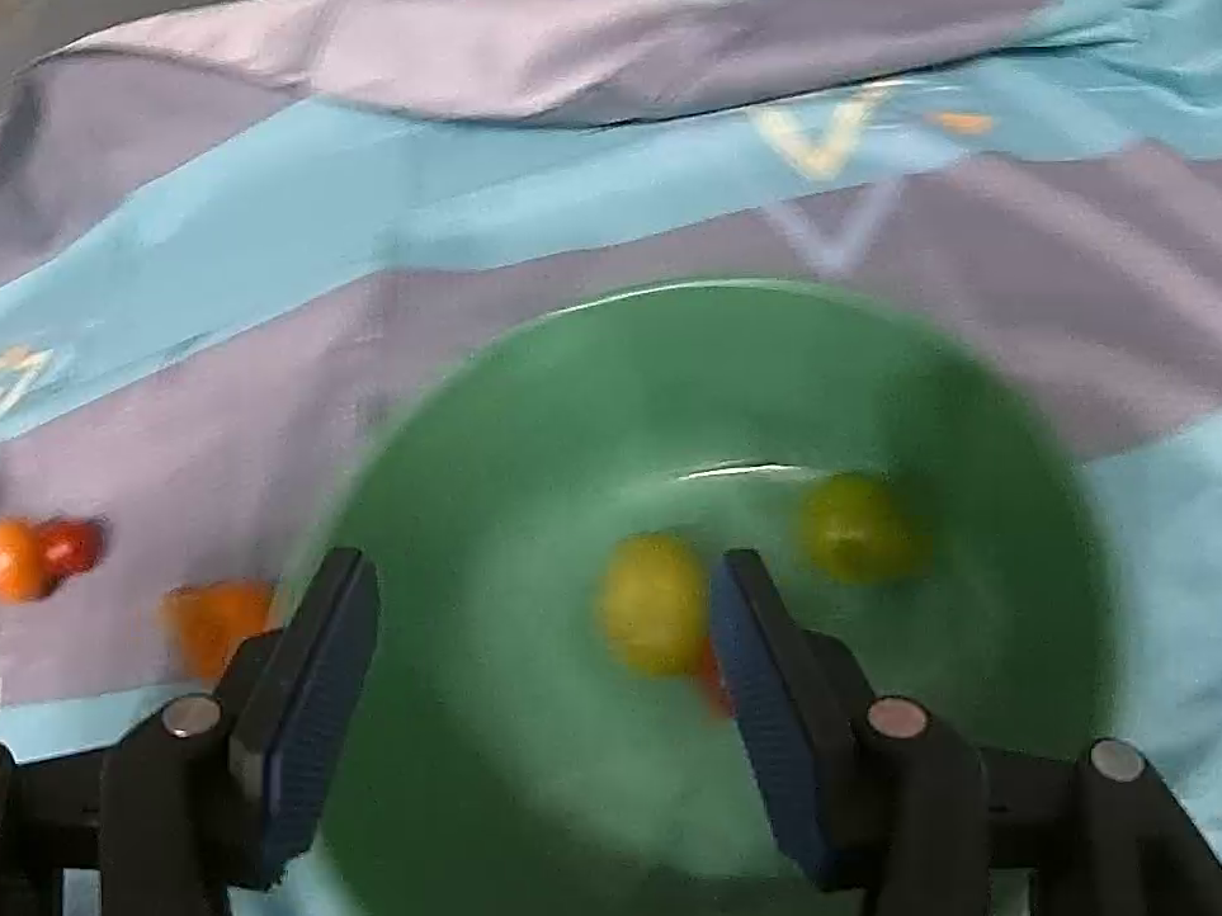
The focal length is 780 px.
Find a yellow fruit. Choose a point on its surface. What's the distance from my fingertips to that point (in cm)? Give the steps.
Where the fingertips would meet: at (557, 585), depth ≈ 12.9 cm
Yellow fruit: at (647, 600), depth ≈ 21.0 cm
Forward = object depth − fingertip depth = 21.0 − 12.9 = 8.1 cm
Right of the fingertips ≈ 2.6 cm
Down from the fingertips ≈ 2.8 cm
Distance = √(forward² + right² + down²) = √(8.1² + 2.6² + 2.8²) = 9.0 cm
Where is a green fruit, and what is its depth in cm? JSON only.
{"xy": [858, 525], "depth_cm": 20.8}
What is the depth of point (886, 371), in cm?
20.4
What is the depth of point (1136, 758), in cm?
6.0
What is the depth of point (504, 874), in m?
0.181
